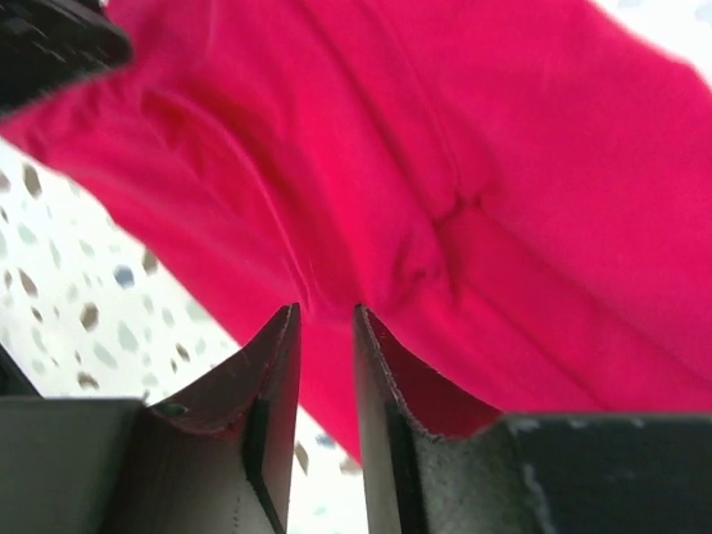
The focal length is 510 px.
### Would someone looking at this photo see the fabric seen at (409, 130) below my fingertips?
No.

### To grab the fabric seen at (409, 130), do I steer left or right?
Looks like right.

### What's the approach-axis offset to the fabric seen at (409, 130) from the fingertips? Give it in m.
About 0.092 m.

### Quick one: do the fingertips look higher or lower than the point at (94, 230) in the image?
In the image, the fingertips appear lower than the point at (94, 230).

